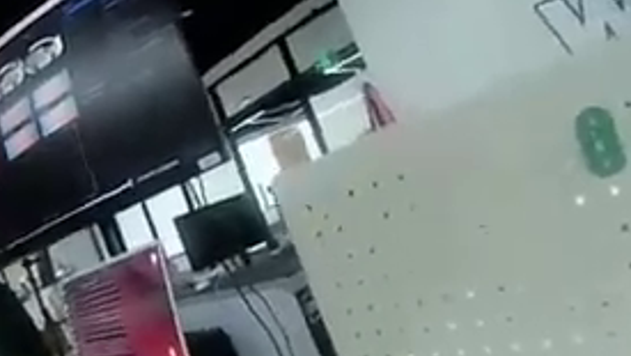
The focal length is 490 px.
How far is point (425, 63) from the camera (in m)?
2.713
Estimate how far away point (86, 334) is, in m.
0.842
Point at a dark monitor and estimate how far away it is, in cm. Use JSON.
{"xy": [219, 230], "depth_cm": 309.6}
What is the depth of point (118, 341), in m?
0.779
